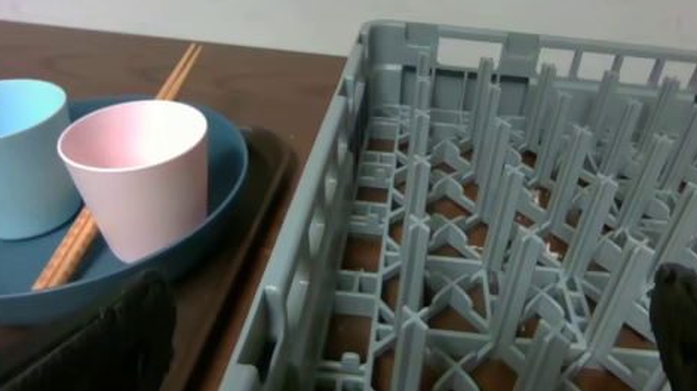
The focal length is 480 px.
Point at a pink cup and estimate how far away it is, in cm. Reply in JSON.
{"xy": [134, 148], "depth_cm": 30.4}
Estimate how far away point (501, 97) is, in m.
0.444
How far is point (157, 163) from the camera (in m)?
0.247
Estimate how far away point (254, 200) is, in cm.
36.6
